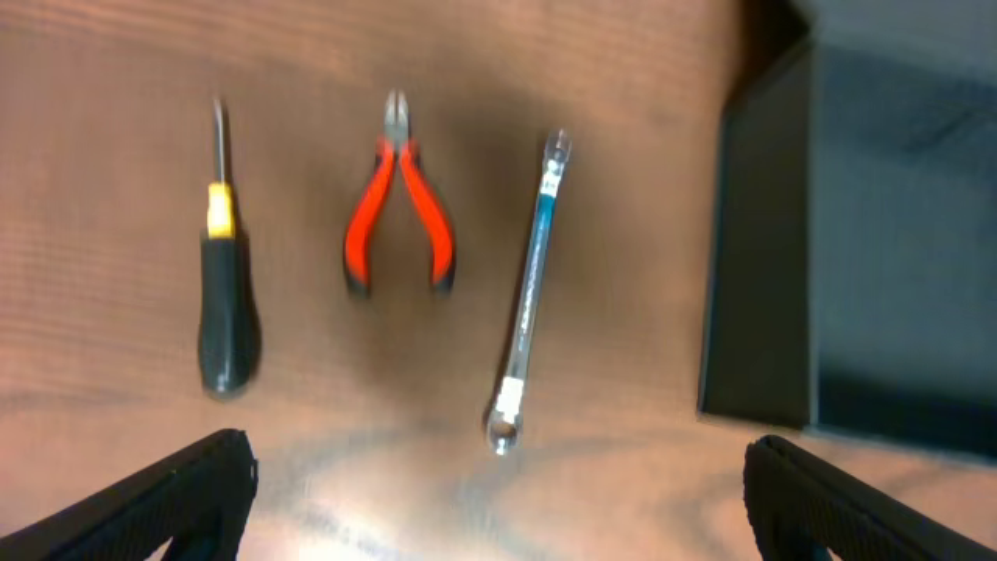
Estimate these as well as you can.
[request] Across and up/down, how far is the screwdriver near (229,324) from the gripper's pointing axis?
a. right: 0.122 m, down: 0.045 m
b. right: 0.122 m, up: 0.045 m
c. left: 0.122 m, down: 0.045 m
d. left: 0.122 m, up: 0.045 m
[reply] c
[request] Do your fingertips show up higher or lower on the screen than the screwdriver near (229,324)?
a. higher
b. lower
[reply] b
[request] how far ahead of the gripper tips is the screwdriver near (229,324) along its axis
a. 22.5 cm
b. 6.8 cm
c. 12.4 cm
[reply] c
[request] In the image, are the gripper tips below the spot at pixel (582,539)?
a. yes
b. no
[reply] b
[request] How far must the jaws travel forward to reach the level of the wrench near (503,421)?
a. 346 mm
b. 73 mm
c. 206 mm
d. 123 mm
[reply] d
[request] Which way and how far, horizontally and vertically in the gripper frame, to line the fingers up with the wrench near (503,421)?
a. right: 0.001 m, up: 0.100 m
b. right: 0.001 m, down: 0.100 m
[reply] b
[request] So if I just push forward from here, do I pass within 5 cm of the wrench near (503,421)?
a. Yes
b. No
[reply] b
